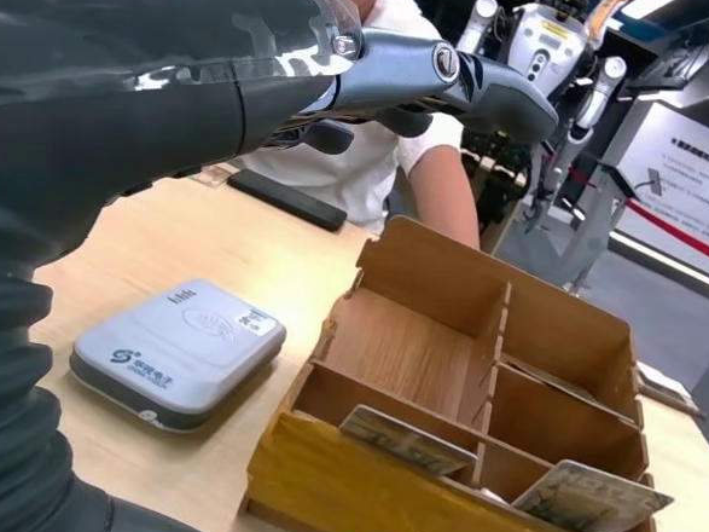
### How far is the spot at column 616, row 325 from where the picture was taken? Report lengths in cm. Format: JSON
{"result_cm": 35.3}

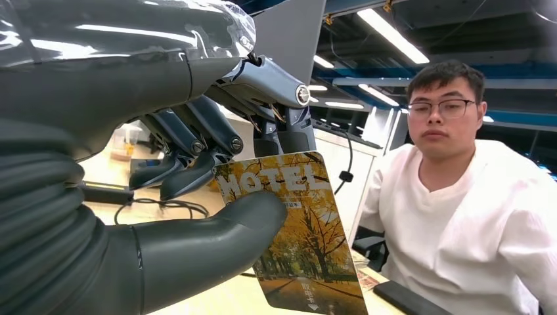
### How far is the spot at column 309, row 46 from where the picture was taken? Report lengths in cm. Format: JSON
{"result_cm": 50.5}

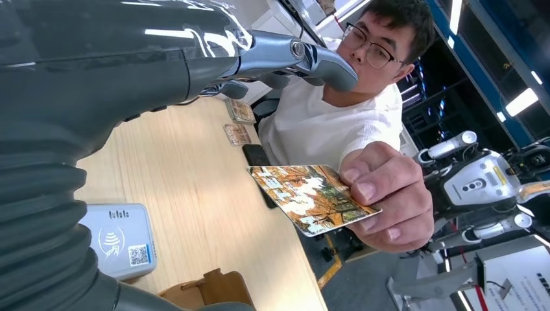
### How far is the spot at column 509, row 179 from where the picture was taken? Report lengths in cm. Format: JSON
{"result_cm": 164.3}

